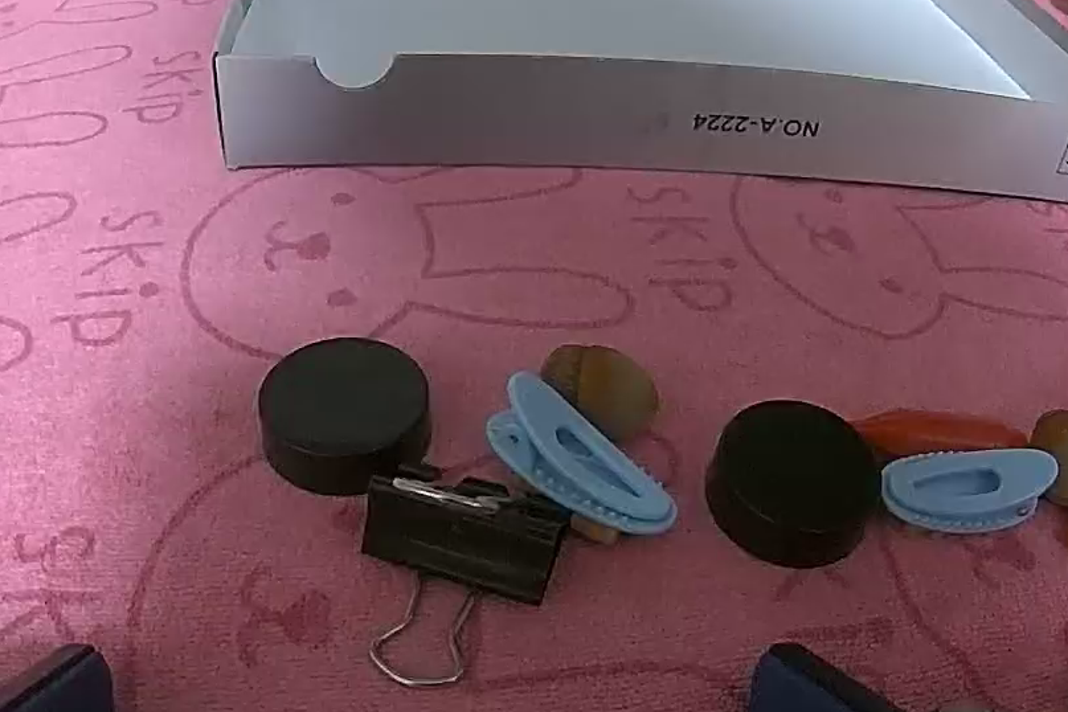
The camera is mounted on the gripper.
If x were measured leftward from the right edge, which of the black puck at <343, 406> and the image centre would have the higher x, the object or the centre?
the object
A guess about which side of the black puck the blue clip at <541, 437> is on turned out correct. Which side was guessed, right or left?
right
